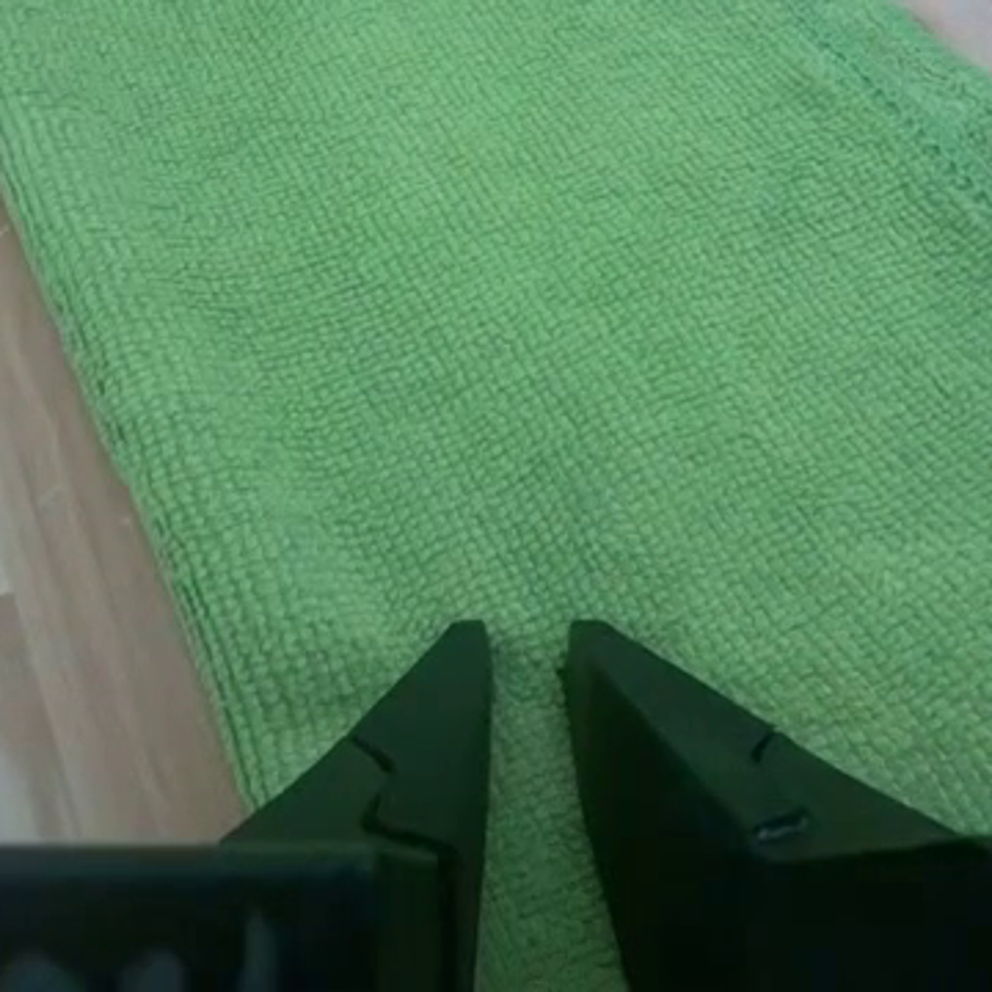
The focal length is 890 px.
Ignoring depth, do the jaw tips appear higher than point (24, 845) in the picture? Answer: yes
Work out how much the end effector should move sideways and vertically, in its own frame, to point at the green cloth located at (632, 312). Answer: 1.6 cm right, then 3.6 cm up
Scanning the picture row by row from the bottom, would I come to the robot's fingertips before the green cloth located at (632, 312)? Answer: yes
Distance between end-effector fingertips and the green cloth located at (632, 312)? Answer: approx. 5.1 cm
